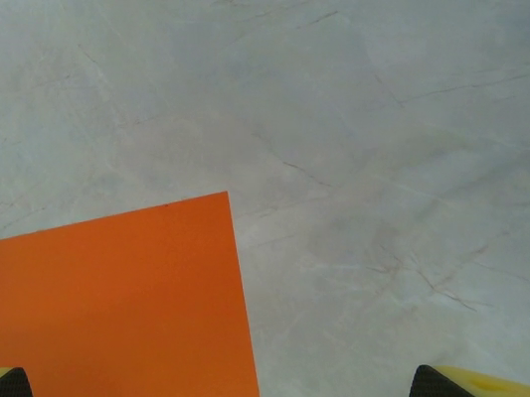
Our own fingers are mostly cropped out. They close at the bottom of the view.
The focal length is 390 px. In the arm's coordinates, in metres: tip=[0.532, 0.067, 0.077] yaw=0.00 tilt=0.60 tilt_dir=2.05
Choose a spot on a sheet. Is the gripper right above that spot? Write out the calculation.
Sheet: pixel (100, 338)
Spot straight below the gripper: (266, 341)
Error right in the picture ~ -0.074 m
Error up in the picture ~ -0.003 m
Picture right, in the arm's axes = (cos(yaw), sin(yaw)) = (cos(0.00), sin(0.00)) = (1.000, 0.000)
Picture up, in the arm's axes = (-sin(yaw), cos(yaw)) = (0.000, 1.000)
Move = error right * picture right + error up * picture up = -0.074 * (1.000, 0.000) + (-0.003) * (0.000, 1.000) = (-0.074, -0.003) m
Goal = tip + move = (0.532, 0.067) + (-0.074, -0.003) = (0.458, 0.064) m
Length of the move = sqrt((-0.074)**2 + (-0.003)**2) = 0.074 m
Lined up (within 0.02 m)? 0.074 >= 0.02, so no
